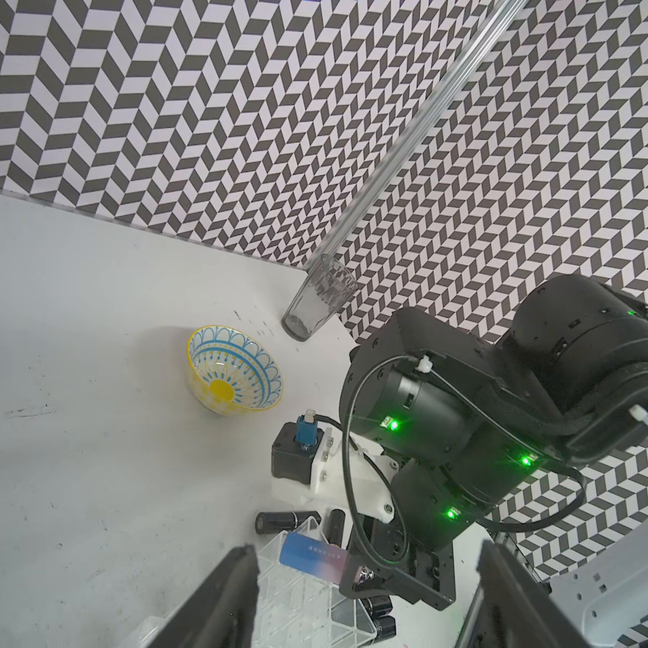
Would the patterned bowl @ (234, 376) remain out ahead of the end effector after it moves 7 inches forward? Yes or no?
yes
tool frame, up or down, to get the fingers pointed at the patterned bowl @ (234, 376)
down
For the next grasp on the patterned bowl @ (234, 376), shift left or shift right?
left
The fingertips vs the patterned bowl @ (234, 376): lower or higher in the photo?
lower
